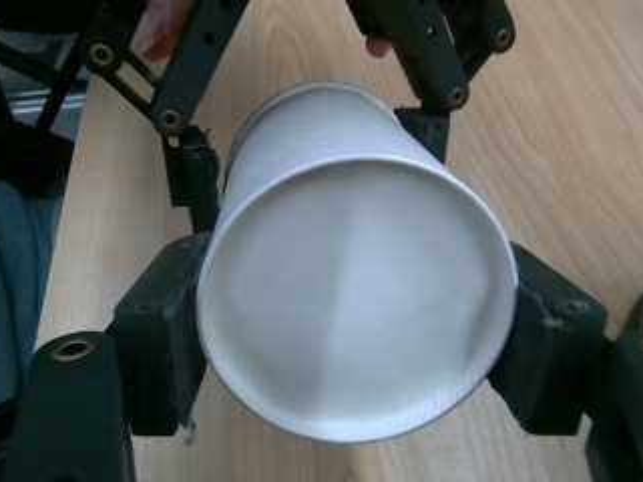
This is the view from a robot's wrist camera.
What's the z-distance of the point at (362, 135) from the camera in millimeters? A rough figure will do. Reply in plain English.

That's 77 mm.

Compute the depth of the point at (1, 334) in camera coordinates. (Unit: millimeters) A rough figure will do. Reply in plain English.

Close to 187 mm.

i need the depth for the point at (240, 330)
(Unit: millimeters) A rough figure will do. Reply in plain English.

That's 77 mm.

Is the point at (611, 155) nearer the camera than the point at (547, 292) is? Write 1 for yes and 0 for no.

0

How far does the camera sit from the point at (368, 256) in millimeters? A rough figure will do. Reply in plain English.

75 mm from the camera.

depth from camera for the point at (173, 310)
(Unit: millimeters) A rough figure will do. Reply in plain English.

69 mm, roughly.

